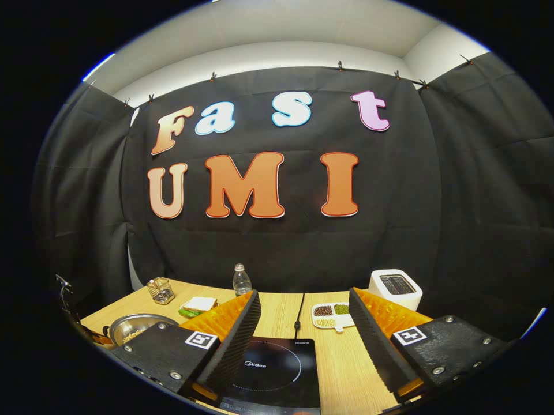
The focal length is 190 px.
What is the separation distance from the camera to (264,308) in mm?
589

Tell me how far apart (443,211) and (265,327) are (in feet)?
3.14

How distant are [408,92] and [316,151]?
79.8 centimetres

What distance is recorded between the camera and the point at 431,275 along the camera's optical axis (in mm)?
629

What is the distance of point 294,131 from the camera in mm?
763

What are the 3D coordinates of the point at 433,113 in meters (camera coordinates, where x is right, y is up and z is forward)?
(0.853, 0.633, 0.623)

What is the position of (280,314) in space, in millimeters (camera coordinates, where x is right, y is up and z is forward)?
(0, -419, 539)

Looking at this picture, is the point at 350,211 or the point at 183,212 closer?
the point at 350,211

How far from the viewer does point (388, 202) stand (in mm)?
691

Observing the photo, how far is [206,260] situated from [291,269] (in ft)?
1.33

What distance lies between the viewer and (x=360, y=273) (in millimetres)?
702

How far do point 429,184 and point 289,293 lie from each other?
88.2cm

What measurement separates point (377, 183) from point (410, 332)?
0.77 meters

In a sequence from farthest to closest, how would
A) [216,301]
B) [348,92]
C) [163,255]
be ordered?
1. [163,255]
2. [348,92]
3. [216,301]

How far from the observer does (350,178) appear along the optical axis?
2.362 feet

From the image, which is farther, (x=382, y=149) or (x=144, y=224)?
(x=144, y=224)

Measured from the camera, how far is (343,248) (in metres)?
0.72

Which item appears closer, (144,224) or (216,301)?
(216,301)

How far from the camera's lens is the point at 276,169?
0.76m

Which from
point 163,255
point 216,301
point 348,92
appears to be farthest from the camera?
point 163,255

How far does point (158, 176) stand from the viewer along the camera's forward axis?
2.715 feet

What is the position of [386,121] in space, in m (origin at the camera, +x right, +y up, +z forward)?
(0.524, 0.493, 0.704)

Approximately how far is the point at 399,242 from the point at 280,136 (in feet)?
2.48
